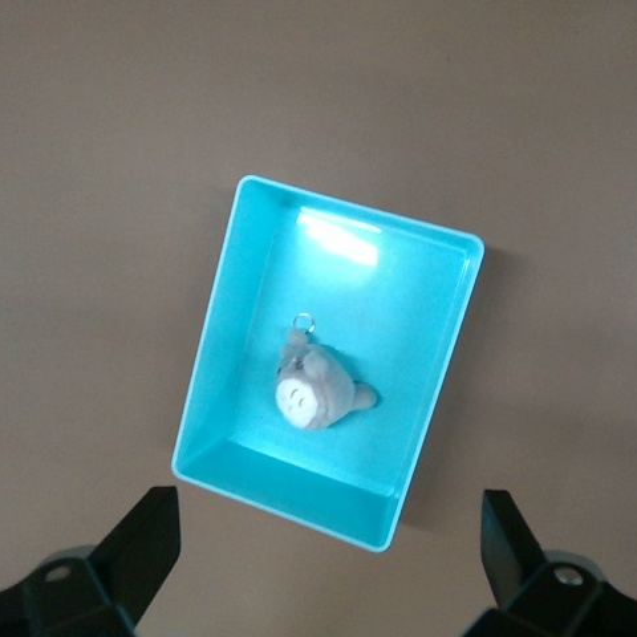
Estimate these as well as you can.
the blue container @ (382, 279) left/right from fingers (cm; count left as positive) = -3.2
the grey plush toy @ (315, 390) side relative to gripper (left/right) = left
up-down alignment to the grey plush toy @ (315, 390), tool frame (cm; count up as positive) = -3.8
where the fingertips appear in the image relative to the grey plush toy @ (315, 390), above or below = below
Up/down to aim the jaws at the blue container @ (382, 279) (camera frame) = up
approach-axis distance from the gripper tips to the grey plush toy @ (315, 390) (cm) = 36.3
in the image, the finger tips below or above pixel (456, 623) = above
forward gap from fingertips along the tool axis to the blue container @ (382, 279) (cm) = 42.4
